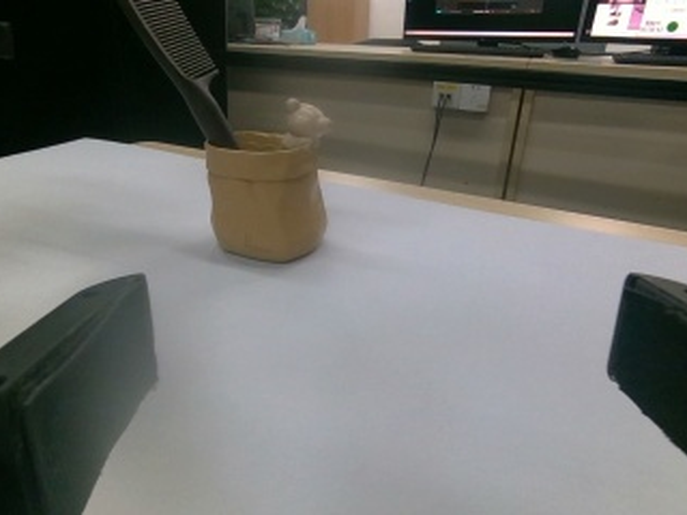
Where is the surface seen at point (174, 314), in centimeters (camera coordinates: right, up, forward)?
(-9.8, -3.3, 26.9)

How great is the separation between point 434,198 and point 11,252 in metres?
0.393

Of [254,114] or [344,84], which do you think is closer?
[344,84]

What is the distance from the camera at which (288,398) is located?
0.695 feet

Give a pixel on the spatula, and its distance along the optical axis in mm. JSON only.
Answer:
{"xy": [172, 59], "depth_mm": 285}

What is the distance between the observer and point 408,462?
0.597ft

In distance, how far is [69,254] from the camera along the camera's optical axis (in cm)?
33.5

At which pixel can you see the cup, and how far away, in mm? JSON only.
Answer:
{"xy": [265, 196], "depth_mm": 306}

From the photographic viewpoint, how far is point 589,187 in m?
1.391

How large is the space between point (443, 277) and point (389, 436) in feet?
0.476

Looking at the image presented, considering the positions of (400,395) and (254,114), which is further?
(254,114)

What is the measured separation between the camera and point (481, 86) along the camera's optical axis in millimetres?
1357

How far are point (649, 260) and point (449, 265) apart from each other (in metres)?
0.151

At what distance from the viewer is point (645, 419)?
20.4 centimetres

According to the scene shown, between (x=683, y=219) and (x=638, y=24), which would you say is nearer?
(x=683, y=219)

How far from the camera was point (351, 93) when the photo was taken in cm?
152.7

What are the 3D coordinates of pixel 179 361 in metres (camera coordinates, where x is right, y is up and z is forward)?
(-0.082, -0.052, 0.232)

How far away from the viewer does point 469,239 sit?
0.372 m

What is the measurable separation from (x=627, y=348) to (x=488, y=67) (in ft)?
4.630
